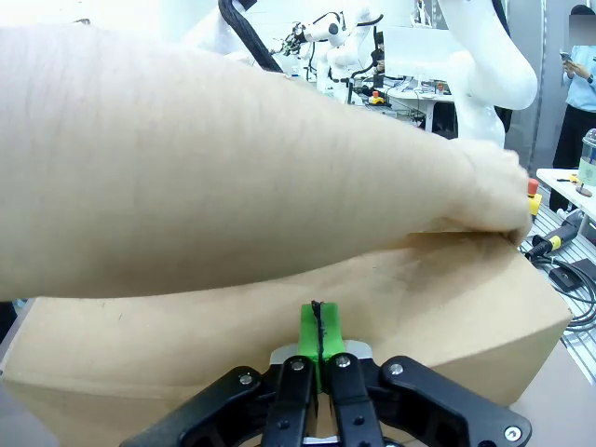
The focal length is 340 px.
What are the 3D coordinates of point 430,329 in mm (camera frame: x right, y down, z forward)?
(69, 52, 159)

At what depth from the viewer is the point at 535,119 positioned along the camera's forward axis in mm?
2747

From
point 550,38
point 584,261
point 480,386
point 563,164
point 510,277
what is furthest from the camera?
point 550,38

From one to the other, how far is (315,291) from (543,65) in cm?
366.6

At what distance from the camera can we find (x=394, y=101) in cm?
213.6

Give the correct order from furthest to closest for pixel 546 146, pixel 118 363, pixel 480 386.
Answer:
pixel 546 146 > pixel 480 386 > pixel 118 363

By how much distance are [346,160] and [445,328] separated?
10.6 centimetres

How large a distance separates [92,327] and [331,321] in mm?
130

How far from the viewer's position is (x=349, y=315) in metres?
0.174

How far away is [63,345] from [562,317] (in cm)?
28.4

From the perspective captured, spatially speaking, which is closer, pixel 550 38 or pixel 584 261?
pixel 584 261

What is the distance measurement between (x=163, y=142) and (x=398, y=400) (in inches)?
4.04

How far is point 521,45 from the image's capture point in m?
2.471

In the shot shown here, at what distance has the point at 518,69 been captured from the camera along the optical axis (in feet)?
1.579

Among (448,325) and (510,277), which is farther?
(510,277)

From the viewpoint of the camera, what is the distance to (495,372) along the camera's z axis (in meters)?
0.160

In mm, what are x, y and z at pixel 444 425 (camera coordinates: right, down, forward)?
(44, 58, 80)

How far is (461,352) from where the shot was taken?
0.144 meters

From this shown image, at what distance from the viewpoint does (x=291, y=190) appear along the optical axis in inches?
4.11

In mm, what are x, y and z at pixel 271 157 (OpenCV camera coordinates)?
(-7, -21, 98)

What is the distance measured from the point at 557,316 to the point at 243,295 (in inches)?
7.44

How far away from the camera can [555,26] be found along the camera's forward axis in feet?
6.825

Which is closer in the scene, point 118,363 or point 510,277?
point 118,363
